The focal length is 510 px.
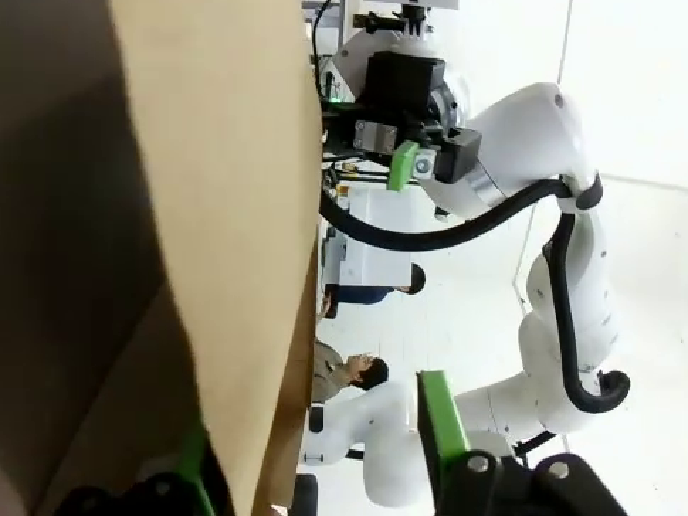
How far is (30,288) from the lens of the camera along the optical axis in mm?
154

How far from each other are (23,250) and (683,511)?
3.87m

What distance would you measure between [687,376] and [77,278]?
14.711ft

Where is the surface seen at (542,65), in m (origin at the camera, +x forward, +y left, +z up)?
(3.406, -1.468, 1.403)

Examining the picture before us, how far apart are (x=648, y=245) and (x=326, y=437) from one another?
13.674ft

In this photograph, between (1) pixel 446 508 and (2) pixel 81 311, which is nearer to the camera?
(1) pixel 446 508

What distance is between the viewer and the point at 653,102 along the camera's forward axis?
3.39 m

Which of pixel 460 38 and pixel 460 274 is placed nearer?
pixel 460 38

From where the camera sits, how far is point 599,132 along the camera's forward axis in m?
3.58

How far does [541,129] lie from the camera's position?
1.494 ft

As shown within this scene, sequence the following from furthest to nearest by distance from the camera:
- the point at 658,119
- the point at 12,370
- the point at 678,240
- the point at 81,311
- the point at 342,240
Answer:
the point at 678,240
the point at 658,119
the point at 342,240
the point at 81,311
the point at 12,370

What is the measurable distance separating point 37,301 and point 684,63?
4.37 m

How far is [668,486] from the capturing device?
109.49 inches

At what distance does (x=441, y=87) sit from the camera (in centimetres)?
40.0

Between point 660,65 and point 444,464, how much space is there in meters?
4.24

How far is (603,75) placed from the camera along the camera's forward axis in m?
3.36

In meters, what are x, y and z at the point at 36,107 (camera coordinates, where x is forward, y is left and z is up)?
(0.144, 0.102, 0.051)

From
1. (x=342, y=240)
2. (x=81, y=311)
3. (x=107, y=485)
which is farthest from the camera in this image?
(x=342, y=240)

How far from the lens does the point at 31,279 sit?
0.15 m

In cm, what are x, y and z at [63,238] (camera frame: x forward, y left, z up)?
(17.4, 10.6, 0.7)

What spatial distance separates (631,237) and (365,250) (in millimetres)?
2824

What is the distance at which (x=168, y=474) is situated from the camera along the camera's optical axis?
0.348 feet

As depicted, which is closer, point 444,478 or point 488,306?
point 444,478
